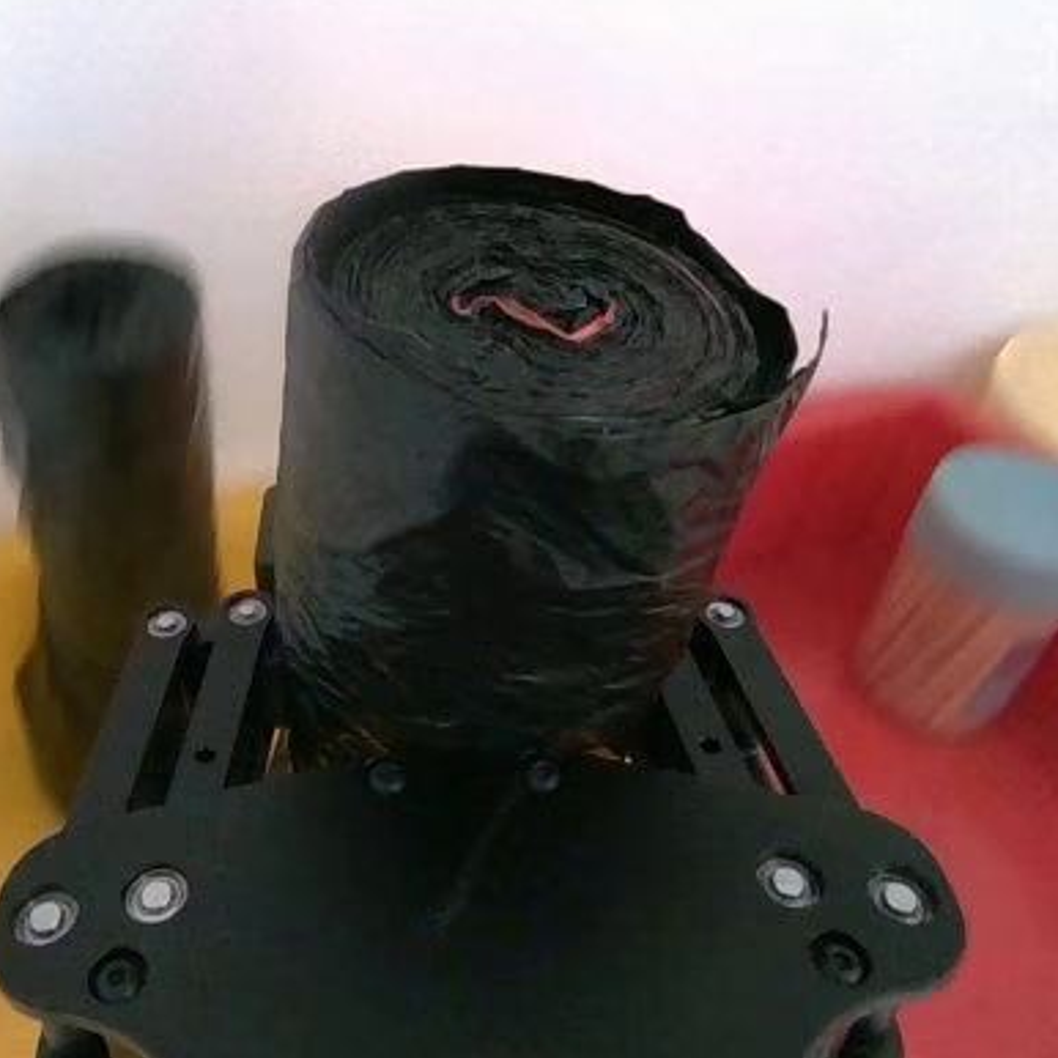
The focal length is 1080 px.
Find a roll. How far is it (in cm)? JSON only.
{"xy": [434, 478], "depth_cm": 9.9}
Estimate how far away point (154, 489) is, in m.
0.242
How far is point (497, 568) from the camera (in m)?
0.103
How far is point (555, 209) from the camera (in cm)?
12.6
